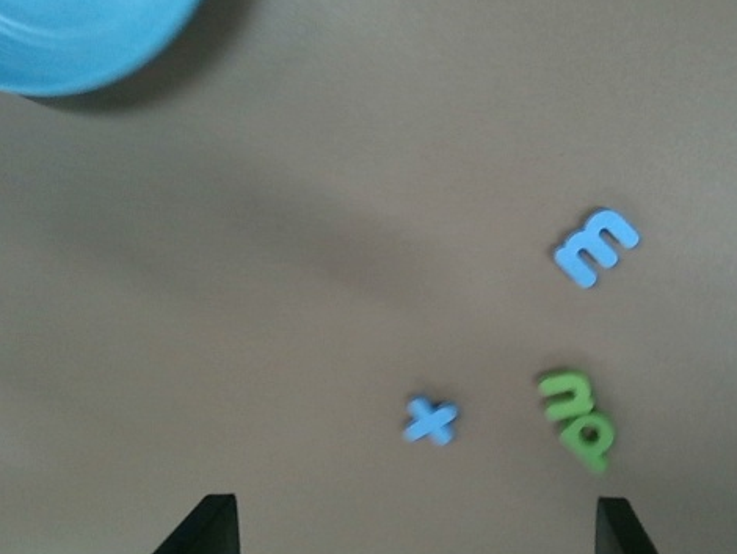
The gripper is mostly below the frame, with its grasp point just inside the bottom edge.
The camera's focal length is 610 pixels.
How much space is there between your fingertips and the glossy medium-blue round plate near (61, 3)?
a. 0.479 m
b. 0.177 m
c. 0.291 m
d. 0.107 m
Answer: c
